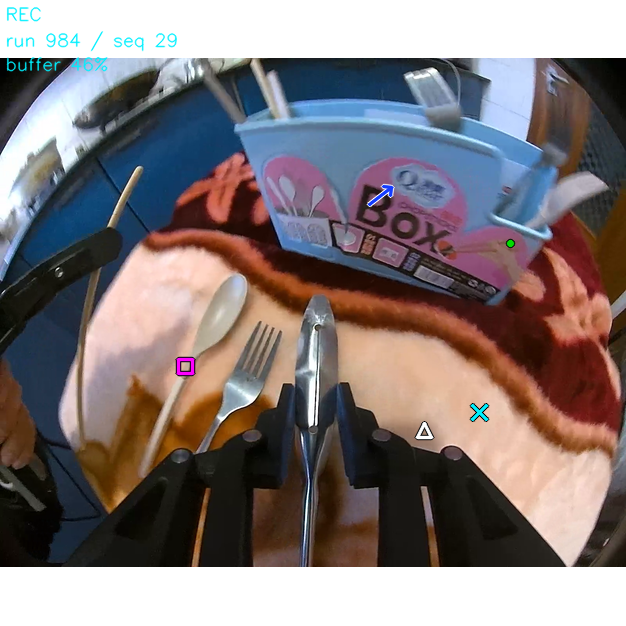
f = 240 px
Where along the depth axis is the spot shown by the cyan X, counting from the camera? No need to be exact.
11 cm
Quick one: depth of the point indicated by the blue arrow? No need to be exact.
10 cm
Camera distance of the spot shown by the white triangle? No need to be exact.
11 cm
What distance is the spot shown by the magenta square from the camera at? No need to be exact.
14 cm
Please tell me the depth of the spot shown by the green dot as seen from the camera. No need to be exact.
9 cm
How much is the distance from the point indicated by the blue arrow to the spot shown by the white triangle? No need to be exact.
13 cm
